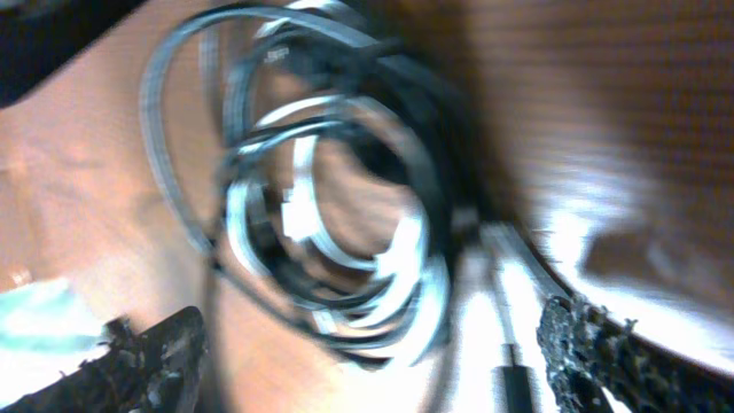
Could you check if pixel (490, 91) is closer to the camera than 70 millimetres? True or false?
False
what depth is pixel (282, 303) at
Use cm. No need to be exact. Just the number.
21
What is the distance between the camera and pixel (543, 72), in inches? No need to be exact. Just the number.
4
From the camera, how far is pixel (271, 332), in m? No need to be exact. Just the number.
0.23
